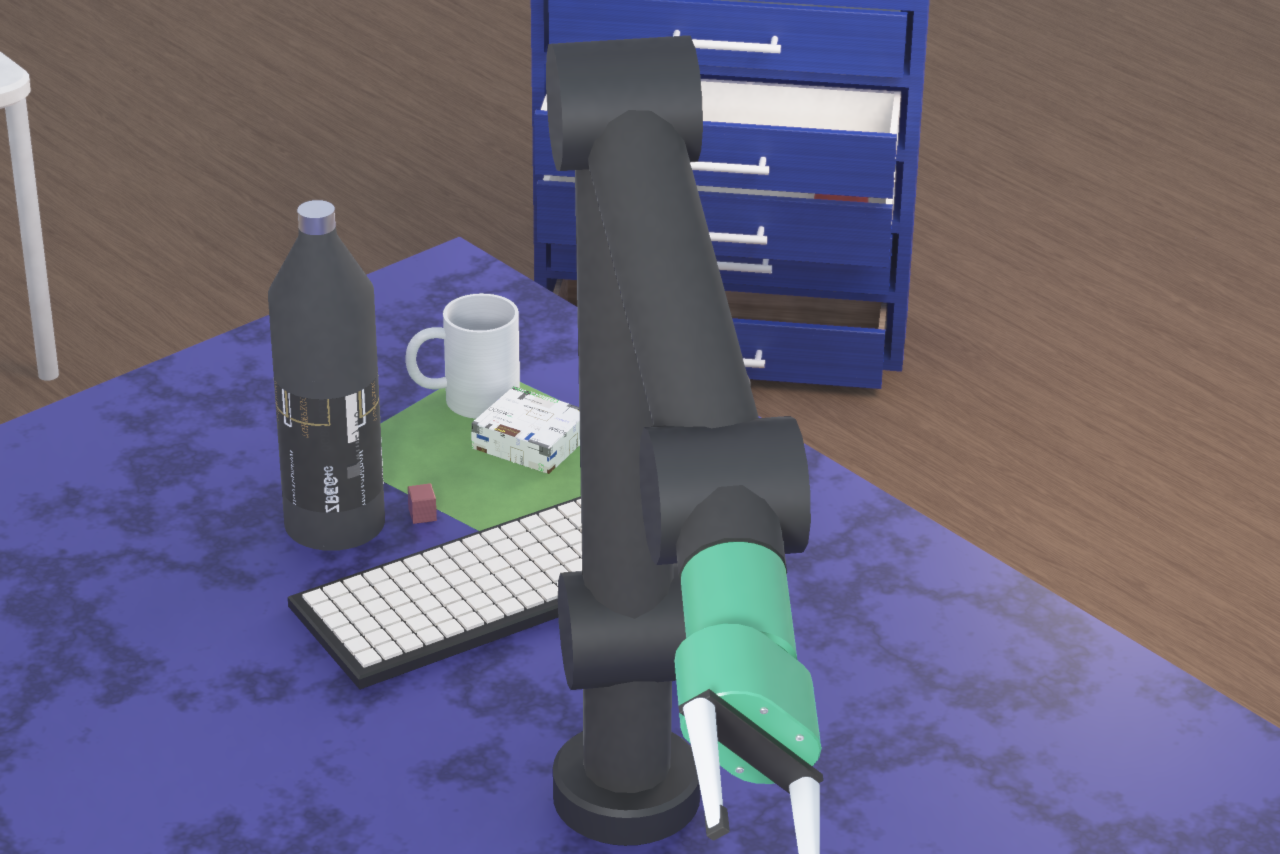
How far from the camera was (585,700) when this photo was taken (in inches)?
84.07

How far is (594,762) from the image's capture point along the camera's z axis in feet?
7.061

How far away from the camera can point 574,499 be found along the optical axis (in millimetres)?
2514

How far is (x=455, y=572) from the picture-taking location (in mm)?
2417

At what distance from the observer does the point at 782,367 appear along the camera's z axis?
13.027 ft

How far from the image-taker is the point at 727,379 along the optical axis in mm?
1795

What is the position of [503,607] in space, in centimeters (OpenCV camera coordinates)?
(-11.3, 15.0, 237.7)

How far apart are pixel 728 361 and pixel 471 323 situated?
2.912 feet

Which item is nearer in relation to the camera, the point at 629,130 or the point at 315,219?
the point at 629,130

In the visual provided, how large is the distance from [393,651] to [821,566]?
15.14 inches

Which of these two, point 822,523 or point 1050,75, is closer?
point 822,523

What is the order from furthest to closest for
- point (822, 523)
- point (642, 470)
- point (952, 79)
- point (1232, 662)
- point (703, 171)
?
point (952, 79) → point (703, 171) → point (1232, 662) → point (822, 523) → point (642, 470)

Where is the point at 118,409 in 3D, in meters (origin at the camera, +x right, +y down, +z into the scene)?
(-0.483, -0.016, 2.654)

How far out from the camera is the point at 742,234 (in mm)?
3808

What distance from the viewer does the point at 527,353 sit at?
274.3cm

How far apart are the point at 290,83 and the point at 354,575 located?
2490 mm

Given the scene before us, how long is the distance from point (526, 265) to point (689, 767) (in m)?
2.173
